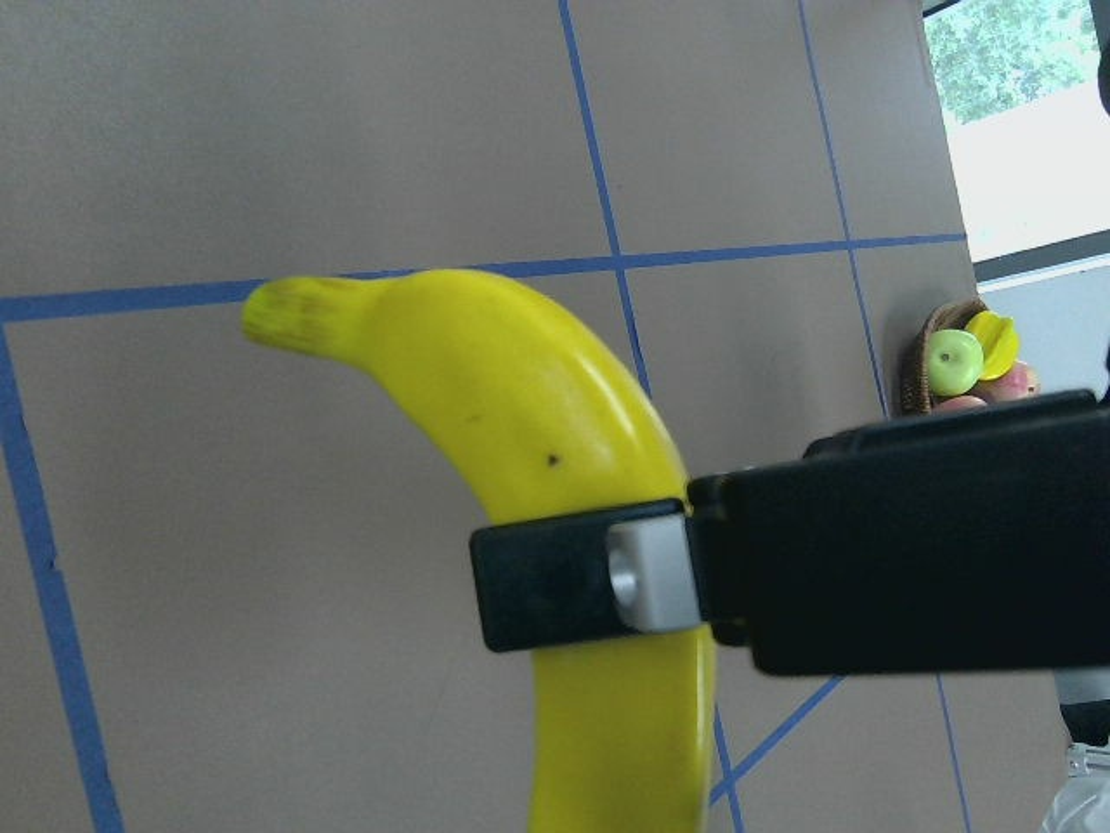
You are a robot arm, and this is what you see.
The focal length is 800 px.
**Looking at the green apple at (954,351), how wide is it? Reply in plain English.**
I'd say 0.064 m.

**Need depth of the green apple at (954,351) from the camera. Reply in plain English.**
Roughly 0.906 m.

